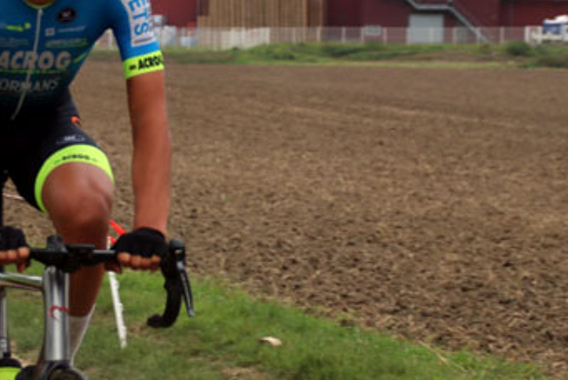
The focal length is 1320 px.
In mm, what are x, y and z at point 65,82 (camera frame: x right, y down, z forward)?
(-792, -390, 4740)

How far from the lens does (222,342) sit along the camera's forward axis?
906 cm

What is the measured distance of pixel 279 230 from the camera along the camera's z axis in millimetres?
14439

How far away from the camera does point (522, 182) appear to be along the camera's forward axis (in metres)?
19.4

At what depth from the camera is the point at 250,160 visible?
22.1 metres

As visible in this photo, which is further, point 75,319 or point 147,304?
point 147,304

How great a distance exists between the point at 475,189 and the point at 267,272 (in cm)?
712

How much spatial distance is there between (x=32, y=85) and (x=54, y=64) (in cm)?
11

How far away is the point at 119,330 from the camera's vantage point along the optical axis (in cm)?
916

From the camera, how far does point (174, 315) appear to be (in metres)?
4.15

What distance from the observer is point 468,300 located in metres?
10.8

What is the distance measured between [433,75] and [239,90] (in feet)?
37.8

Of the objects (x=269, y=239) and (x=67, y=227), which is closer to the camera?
(x=67, y=227)

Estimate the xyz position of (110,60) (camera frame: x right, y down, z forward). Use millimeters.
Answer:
(-7949, -5928, 60021)

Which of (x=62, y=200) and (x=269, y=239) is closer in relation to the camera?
(x=62, y=200)

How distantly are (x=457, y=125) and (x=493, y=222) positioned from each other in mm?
14593

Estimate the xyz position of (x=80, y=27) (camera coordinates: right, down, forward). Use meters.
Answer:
(-0.71, -0.57, 4.55)

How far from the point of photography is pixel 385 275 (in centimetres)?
1188

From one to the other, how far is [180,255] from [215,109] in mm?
30491

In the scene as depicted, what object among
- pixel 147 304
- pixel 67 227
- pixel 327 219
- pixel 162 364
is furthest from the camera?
pixel 327 219

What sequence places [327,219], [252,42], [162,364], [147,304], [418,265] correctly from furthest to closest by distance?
[252,42] > [327,219] > [418,265] > [147,304] > [162,364]

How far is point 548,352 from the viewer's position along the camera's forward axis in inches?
356

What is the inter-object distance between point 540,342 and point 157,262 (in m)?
5.86
